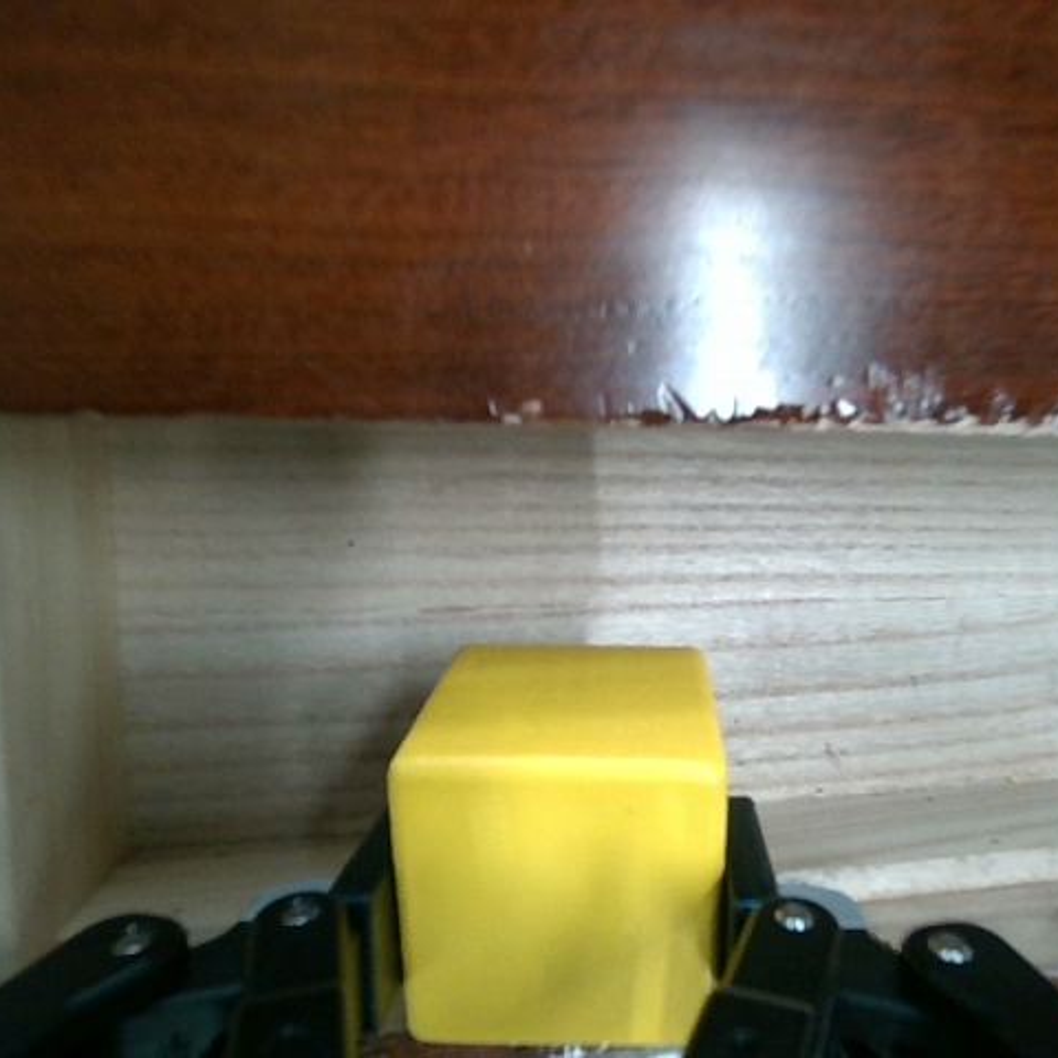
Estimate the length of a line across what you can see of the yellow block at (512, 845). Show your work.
Real size ≈ 4.9 cm
Endpoints: (393, 845), (724, 845)
Size in the image = 724 - 393 = 331 px
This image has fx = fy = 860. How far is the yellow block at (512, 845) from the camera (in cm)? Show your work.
Depth = focal length · real size / size in the image = 860 · 4.9 / 331 = 12.7 cm
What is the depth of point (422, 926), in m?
0.127
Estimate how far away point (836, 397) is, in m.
0.137
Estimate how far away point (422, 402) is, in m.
0.124
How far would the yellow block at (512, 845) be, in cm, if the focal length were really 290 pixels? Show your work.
Depth = focal length · real size / size in the image = 290 · 4.9 / 331 = 4.3 cm
